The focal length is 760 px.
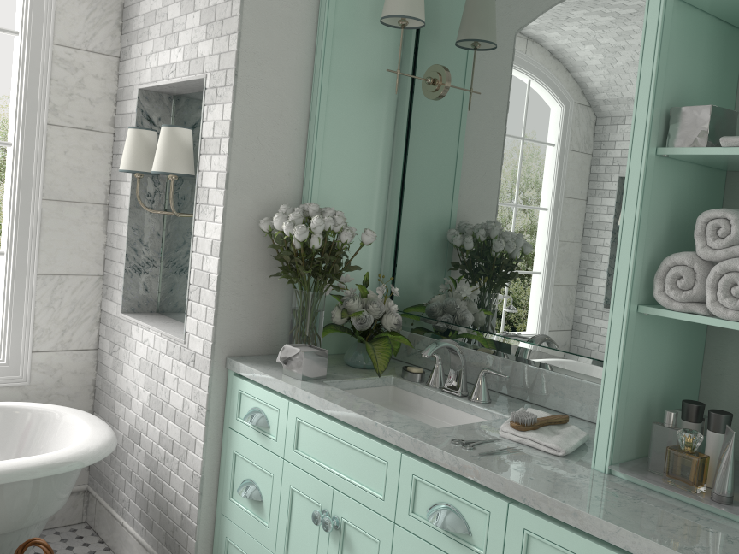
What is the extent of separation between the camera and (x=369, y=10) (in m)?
3.18

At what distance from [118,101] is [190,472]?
1.91 meters

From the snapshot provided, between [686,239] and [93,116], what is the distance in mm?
2872

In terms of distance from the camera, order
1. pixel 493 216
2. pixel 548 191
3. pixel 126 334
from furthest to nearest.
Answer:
pixel 126 334 → pixel 493 216 → pixel 548 191

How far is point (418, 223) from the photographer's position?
10.6ft

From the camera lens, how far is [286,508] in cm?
268

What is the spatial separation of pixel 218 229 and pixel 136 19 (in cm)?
138

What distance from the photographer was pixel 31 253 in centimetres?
365

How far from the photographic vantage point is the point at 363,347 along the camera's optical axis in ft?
10.0

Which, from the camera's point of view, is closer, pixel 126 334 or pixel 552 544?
pixel 552 544

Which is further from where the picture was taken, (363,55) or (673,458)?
(673,458)

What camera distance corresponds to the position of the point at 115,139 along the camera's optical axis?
381 centimetres

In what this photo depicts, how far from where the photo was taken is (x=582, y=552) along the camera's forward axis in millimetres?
1750

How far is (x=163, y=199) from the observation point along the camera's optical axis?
3746 millimetres

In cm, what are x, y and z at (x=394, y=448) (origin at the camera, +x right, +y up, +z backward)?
(7, -51, -227)

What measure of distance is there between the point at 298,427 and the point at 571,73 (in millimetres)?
1562

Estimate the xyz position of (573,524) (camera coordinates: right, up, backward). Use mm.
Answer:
(468, -568, -1761)

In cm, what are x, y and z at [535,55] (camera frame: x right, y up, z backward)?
(61, 82, -277)

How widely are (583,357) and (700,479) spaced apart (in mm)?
9571

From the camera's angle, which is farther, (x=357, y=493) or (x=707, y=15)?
(x=357, y=493)

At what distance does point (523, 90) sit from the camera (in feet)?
9.23

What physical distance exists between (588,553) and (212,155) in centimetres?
203

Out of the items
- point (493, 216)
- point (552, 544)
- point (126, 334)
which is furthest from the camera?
point (126, 334)
